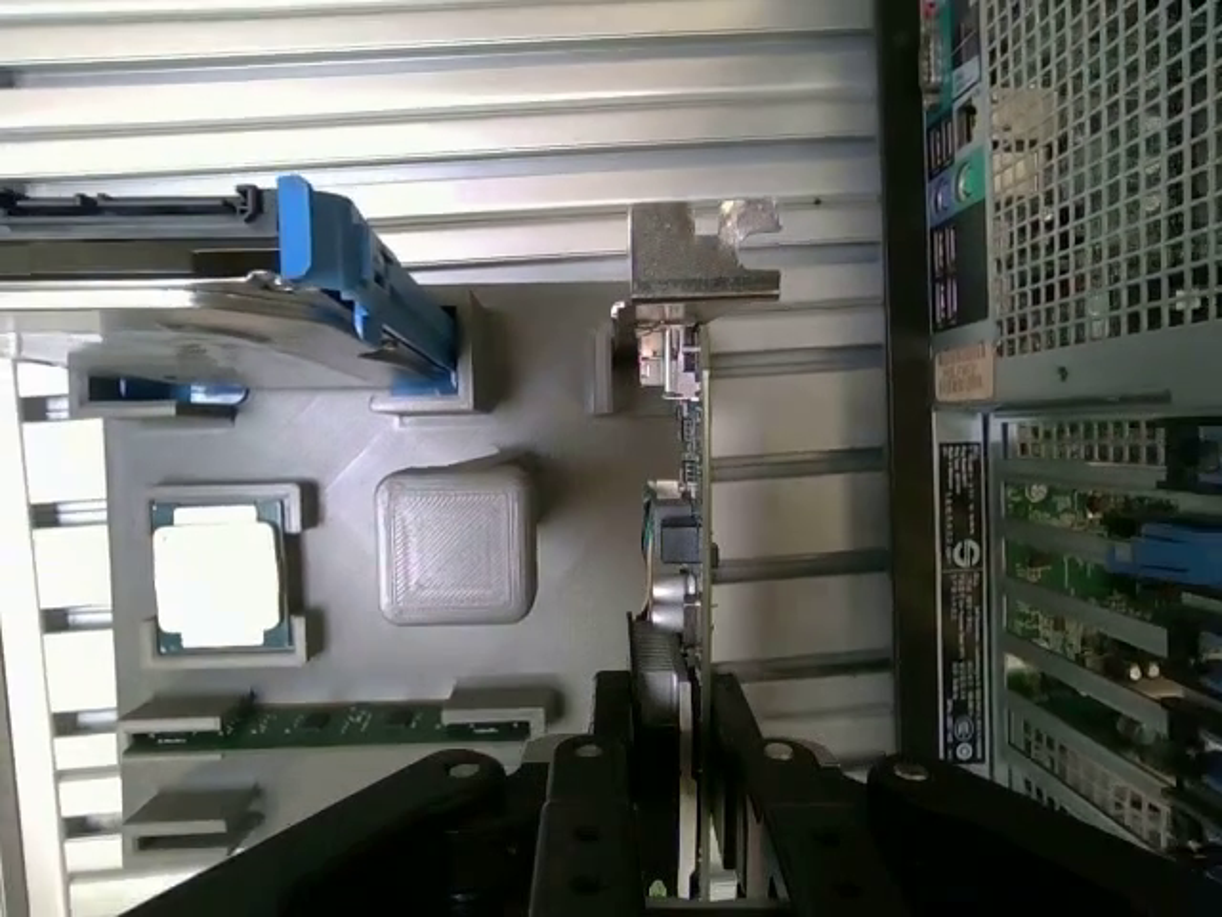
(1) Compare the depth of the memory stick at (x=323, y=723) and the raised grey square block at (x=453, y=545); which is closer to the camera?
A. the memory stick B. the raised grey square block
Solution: B. the raised grey square block
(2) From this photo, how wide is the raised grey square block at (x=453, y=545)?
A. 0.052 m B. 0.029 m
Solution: B. 0.029 m
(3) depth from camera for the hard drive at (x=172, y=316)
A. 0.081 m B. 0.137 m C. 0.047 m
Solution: B. 0.137 m
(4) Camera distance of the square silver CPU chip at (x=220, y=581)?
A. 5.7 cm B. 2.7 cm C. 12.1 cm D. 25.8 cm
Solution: D. 25.8 cm
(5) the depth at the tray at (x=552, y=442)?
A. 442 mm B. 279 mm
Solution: B. 279 mm
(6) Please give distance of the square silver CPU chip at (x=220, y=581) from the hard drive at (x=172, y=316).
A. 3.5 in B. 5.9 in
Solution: B. 5.9 in
